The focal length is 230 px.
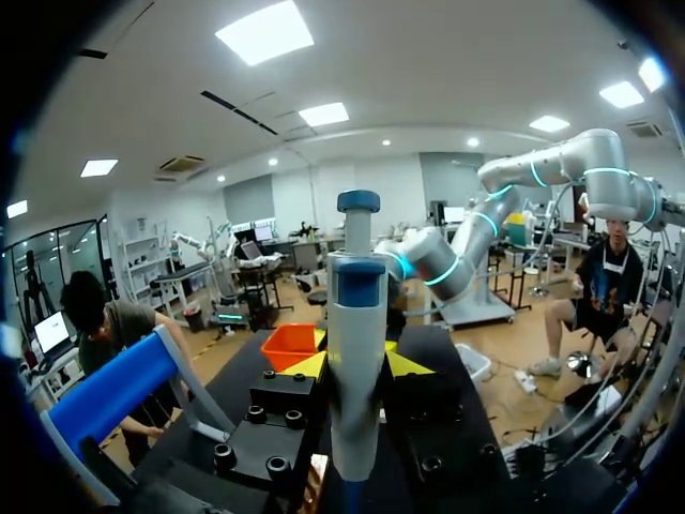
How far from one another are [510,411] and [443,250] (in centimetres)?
126.4

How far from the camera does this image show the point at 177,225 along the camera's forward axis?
3.967 m

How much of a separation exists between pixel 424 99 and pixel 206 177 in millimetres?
4536

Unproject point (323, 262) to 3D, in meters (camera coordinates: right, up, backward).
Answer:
(-0.542, 0.085, -4.175)

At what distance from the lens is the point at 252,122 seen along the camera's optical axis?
7.820ft

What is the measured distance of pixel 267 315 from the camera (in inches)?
105.16

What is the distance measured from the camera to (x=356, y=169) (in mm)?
4880

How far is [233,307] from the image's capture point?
7.843ft

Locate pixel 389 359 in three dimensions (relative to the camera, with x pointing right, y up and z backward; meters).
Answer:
(0.016, -0.040, -0.092)

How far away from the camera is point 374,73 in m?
1.704

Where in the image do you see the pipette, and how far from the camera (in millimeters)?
(356, 310), 82 millimeters

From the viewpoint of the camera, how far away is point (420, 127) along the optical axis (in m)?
3.149

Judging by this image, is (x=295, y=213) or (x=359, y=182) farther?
(x=295, y=213)

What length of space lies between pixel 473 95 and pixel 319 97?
1980 mm

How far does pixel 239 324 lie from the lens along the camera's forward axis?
251.7 centimetres

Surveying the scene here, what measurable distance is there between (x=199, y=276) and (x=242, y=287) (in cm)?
253.0

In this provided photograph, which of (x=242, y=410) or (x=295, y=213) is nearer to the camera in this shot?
(x=242, y=410)
